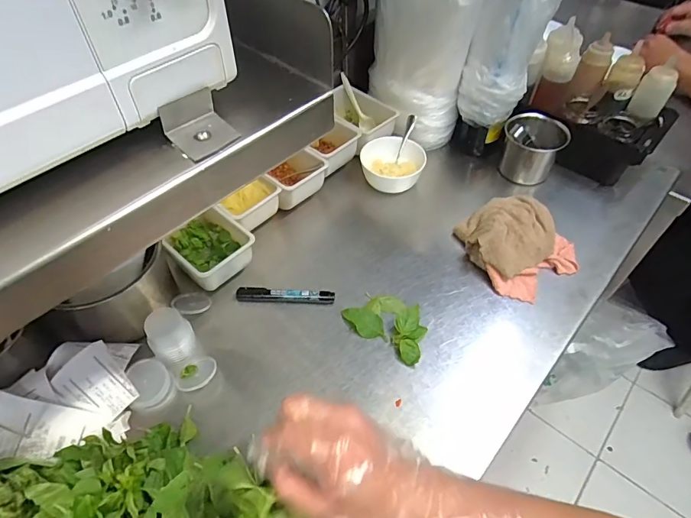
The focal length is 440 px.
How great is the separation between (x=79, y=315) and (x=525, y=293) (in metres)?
0.574

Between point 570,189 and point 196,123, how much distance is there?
0.689m

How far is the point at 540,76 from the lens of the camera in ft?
2.476

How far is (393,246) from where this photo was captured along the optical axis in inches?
26.15

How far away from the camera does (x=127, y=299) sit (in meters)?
0.532

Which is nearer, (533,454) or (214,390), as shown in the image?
(214,390)

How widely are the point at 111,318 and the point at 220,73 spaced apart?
0.381m

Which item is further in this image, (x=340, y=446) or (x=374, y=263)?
(x=374, y=263)

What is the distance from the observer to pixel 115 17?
21.3cm

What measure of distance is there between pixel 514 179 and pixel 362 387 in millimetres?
479

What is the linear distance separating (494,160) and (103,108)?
2.331 feet

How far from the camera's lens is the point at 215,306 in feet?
1.986

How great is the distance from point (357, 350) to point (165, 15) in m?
0.424

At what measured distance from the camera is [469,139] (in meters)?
0.808

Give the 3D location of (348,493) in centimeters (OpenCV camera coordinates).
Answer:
(0.2, 14.7, 27.6)

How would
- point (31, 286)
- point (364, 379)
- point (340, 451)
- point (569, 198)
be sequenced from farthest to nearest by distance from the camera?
point (569, 198) → point (364, 379) → point (340, 451) → point (31, 286)

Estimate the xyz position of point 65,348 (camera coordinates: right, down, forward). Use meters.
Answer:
(-0.324, 0.103, 0.509)

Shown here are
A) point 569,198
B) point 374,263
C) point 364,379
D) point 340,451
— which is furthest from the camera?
point 569,198

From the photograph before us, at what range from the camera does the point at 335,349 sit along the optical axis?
0.559 metres

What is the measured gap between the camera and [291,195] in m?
0.668

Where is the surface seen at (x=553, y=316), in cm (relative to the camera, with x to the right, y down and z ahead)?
(27.9, 7.7, 58.9)

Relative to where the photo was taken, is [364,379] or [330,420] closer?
[330,420]

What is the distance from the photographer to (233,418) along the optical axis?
0.509 meters
